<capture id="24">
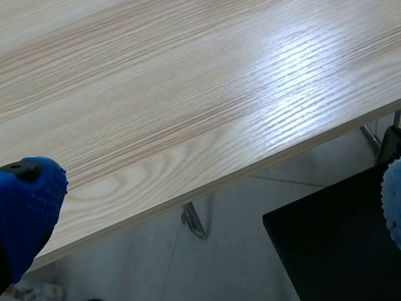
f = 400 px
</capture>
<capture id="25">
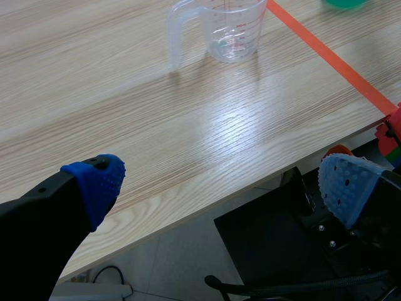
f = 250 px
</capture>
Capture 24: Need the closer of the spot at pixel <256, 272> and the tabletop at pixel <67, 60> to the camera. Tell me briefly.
The closer one is the tabletop at pixel <67, 60>.
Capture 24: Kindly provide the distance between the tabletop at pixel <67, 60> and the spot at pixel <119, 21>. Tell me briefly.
Estimated: 5.7 cm.
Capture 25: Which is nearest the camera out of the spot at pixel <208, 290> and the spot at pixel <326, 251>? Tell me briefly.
That's the spot at pixel <326, 251>.
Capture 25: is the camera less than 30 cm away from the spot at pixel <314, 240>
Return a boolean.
false
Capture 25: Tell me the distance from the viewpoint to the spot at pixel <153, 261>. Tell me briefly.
The spot at pixel <153, 261> sits about 93.1 cm away.
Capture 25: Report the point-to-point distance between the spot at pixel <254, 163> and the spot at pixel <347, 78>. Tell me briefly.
That's roughly 17.8 cm.
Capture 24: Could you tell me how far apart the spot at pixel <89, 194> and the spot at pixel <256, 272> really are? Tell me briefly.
Straight line: 74.7 cm.
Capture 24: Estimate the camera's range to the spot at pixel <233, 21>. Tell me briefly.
Around 33.1 cm.
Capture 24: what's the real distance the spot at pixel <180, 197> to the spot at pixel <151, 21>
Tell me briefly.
My estimate is 16.5 cm.
